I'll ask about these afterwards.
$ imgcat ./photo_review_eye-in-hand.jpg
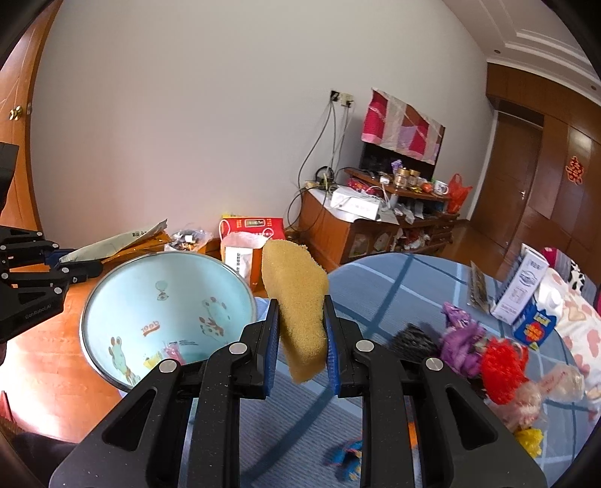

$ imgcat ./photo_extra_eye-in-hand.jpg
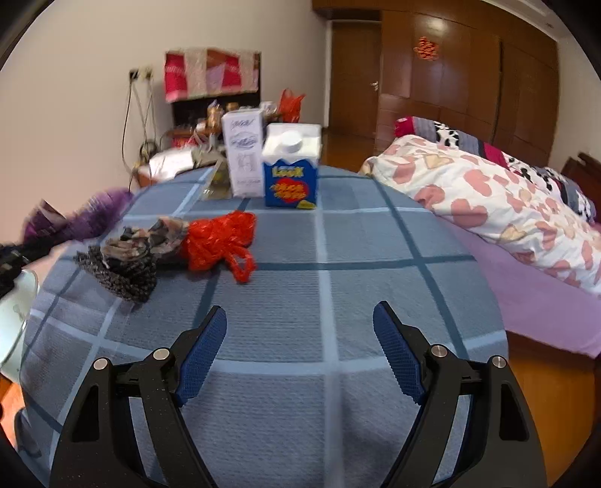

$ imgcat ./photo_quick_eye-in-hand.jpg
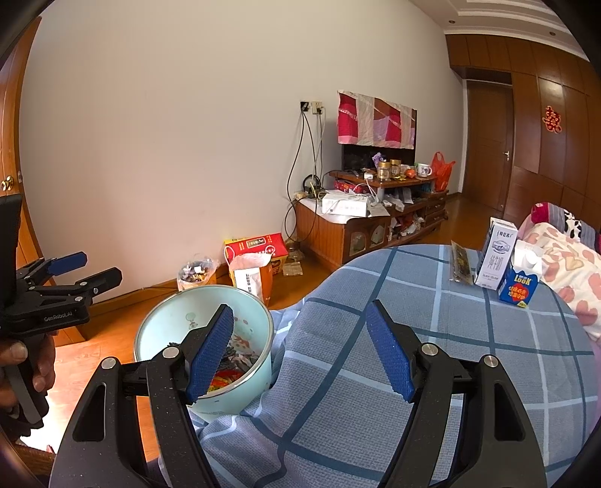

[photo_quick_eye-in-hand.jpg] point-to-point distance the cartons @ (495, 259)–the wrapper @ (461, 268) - 0.08 m
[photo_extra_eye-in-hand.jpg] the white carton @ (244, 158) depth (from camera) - 0.31 m
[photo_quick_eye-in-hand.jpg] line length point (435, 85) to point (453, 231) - 1.86 m
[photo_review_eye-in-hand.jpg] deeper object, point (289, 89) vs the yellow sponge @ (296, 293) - point (289, 89)
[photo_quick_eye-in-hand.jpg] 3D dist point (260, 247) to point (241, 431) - 1.14 m
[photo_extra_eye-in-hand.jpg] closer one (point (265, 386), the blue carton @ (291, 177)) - point (265, 386)
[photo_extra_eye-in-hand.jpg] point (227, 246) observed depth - 0.22 m
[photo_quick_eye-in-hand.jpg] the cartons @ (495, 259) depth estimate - 0.31 m
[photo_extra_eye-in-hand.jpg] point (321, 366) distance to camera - 0.15 m
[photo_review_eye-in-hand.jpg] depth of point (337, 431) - 0.13 m
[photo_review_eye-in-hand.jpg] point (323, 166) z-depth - 1.49 m
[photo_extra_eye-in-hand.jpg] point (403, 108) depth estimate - 2.47 m
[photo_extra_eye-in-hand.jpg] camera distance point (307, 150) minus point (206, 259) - 0.07 m
